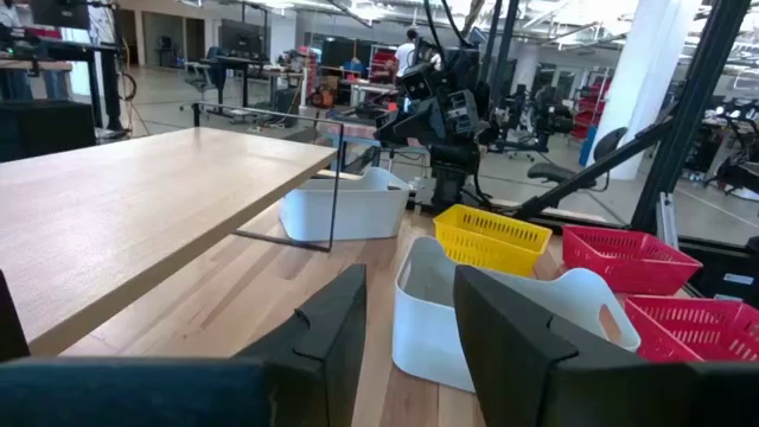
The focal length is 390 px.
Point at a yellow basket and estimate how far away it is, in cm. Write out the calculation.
Position in the image: (489, 241)
Edge pixels: (436, 227), (541, 254)
Apparent size = sqrt((541 - 436)^2 + (254 - 227)^2) = 108 px
Real size ≈ 14.5 cm
Depth = focal length * real size / apparent size = 390 * 14.5 / 108 = 52.4 cm
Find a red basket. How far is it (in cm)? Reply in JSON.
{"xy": [642, 267], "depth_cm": 52.7}
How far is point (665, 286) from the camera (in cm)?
54.9
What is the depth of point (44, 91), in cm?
314.3
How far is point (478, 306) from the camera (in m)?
0.086
